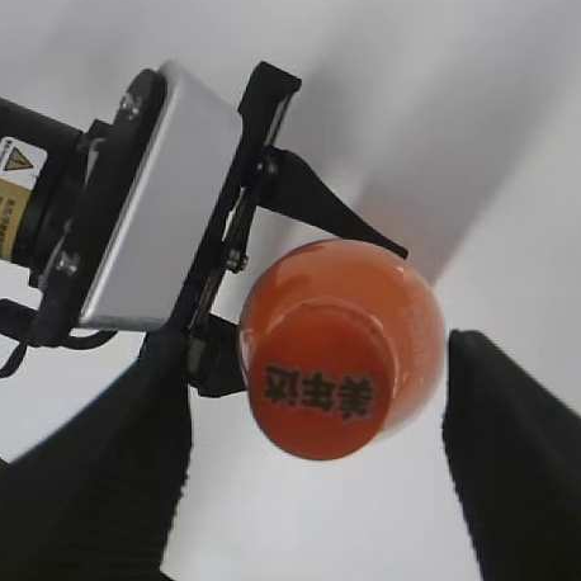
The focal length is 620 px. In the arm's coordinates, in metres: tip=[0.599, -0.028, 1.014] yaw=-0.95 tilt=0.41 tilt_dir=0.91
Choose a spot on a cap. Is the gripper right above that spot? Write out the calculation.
Cap: pixel (316, 386)
Where the gripper would land: (319, 384)
Offset right in the picture ≈ -0.001 m
Offset up in the picture ≈ 0.001 m
Picture right, in the arm's axes = (cos(yaw), sin(yaw)) = (cos(-0.95), sin(-0.95)) = (0.582, -0.813)
Picture up, in the arm's axes = (-sin(yaw), cos(yaw)) = (0.813, 0.582)
Move = offset right · picture right + offset up · picture up = -0.001 · (0.582, -0.813) + 0.001 · (0.813, 0.582) = (0.000, 0.001) m
New position = tip + move = (0.599, -0.028) + (0.000, 0.001) = (0.599, -0.027) m
Distance to move = √(0.000² + 0.001²) = 0.001 m
Lined up (within 0.02 m)? 0.001 < 0.02, so yes
